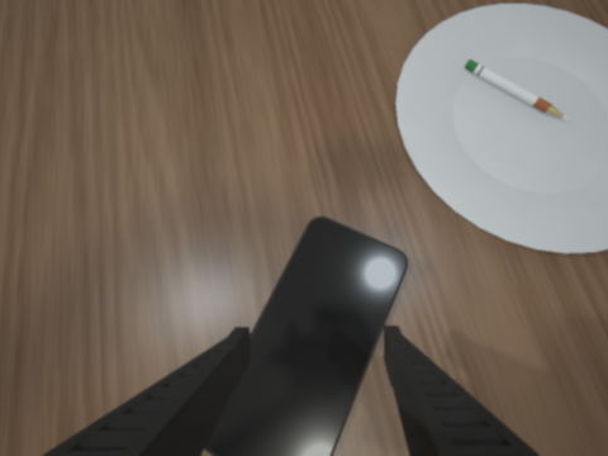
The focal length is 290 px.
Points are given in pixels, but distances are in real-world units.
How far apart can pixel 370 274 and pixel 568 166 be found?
0.175 metres

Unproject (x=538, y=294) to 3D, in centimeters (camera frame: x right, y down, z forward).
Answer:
(16.0, 4.6, 17.8)

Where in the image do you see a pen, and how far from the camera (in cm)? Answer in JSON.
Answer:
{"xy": [512, 89], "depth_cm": 21.2}

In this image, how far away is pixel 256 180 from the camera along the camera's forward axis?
22.8 cm

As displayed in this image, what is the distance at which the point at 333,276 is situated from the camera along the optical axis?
0.192 meters

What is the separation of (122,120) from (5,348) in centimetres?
17.3

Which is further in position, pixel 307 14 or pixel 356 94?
pixel 307 14

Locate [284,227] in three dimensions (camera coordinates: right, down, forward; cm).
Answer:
(-1.2, 0.0, 21.4)

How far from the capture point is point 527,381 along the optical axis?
0.543 ft

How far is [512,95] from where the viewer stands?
0.720 ft

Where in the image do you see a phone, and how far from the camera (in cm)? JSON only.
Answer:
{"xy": [312, 345], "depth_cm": 18.1}

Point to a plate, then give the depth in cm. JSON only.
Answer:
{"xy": [533, 151], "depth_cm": 20.4}

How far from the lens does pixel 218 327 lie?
20.0 cm

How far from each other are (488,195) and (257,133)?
180 millimetres

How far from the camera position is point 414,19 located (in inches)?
10.14

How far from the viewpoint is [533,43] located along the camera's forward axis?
22.7cm

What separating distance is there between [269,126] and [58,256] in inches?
6.82

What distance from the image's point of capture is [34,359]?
20.9cm
